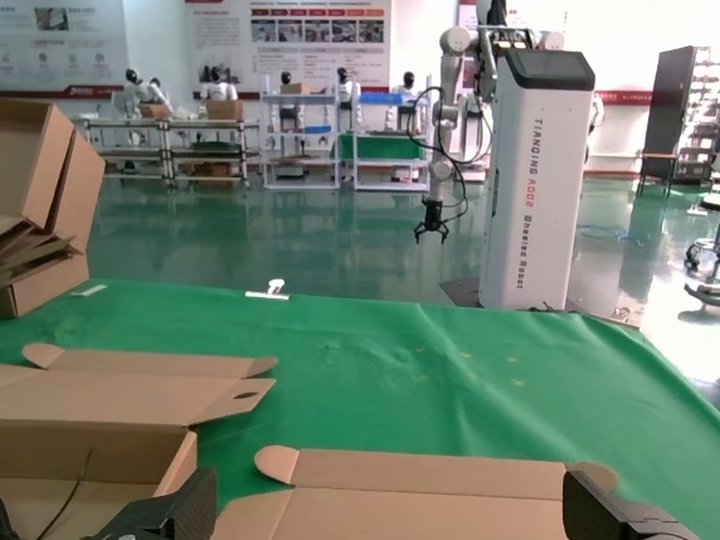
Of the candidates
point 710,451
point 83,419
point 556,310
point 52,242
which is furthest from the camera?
point 556,310

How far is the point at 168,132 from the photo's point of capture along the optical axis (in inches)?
213.94

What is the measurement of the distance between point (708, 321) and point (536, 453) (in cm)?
232.6

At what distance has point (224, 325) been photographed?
70.5 cm

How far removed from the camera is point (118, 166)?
18.456 feet

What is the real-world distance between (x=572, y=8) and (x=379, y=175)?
2.55m

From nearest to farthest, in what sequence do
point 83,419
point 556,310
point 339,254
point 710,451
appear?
1. point 83,419
2. point 710,451
3. point 556,310
4. point 339,254

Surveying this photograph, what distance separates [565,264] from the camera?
4.894 ft

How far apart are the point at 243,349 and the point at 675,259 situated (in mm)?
3330

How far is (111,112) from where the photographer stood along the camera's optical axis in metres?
5.54

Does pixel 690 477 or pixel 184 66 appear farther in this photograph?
pixel 184 66

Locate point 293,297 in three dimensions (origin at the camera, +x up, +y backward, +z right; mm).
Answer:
(-45, -810, -108)

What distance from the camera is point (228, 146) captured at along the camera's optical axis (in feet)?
17.54

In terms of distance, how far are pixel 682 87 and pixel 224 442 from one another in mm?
5643

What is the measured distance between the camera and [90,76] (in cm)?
544.5

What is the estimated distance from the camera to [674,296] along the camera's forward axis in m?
2.54

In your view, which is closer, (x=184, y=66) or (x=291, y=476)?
(x=291, y=476)

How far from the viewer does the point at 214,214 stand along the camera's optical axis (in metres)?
4.20

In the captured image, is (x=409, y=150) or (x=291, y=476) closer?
(x=291, y=476)

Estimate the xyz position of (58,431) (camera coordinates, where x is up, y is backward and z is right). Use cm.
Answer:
(-13.3, -40.6, -24.8)

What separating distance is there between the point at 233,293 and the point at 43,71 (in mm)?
6073

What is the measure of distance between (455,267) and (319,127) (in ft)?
9.22

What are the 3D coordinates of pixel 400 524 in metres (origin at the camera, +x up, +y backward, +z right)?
(-0.190, -0.362, 0.031)
